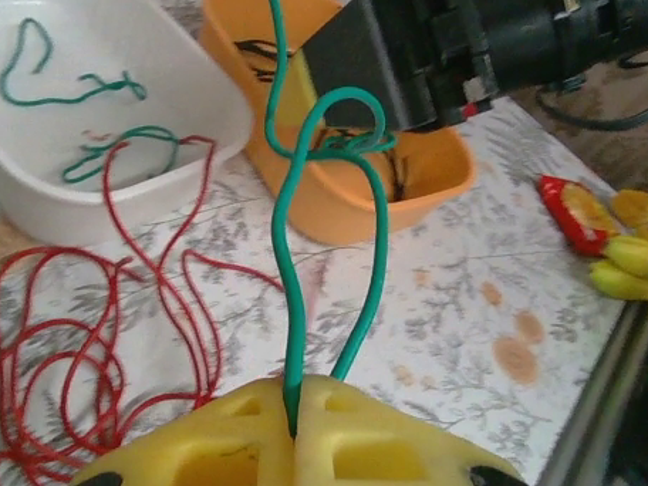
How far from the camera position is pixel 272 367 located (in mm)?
330

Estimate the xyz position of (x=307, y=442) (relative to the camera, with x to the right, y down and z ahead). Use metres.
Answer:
(-0.002, 0.025, 0.071)

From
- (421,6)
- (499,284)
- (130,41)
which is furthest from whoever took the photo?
(499,284)

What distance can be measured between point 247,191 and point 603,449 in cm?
31.3

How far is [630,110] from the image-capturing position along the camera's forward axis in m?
0.67

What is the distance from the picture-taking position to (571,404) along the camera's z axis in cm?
42.7

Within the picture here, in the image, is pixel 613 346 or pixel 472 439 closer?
pixel 472 439

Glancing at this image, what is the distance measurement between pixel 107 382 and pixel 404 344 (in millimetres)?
197

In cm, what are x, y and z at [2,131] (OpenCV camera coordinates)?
(-20.4, -7.0, 33.2)

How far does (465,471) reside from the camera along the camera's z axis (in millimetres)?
65

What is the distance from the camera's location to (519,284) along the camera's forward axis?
1.580ft

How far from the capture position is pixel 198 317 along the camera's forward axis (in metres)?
0.33

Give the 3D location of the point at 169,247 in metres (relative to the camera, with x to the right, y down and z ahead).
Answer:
(-0.093, 0.003, 0.329)

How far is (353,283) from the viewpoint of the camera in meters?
0.40

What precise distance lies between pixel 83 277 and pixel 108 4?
21.8 centimetres

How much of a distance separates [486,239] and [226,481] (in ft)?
1.49

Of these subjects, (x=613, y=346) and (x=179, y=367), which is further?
(x=613, y=346)

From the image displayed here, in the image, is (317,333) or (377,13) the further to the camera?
(317,333)

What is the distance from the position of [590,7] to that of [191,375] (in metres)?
0.26

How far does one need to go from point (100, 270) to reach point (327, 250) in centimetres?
16.0

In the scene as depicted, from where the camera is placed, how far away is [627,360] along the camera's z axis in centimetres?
48.5

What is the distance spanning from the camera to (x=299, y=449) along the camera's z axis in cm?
6.9

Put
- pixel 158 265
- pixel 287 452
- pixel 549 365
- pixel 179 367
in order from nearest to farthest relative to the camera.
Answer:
pixel 287 452
pixel 179 367
pixel 158 265
pixel 549 365
